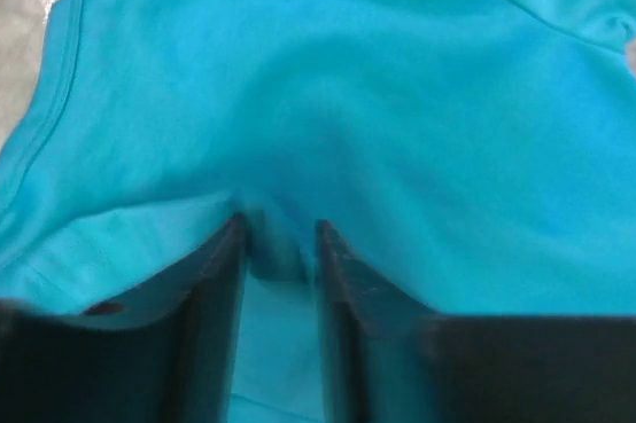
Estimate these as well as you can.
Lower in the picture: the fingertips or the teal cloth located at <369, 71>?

the fingertips

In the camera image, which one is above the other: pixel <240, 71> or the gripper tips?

pixel <240, 71>

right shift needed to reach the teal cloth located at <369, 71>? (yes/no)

yes

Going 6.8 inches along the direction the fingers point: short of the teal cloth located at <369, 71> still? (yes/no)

no

